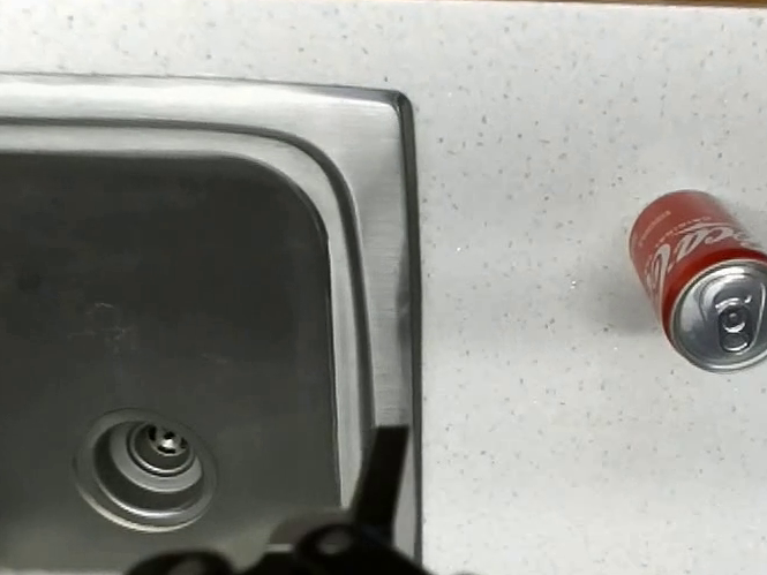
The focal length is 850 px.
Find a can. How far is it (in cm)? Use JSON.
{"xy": [721, 290], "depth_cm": 36.6}
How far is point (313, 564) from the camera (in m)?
0.11
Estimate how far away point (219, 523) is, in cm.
70.2
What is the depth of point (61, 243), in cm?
57.7
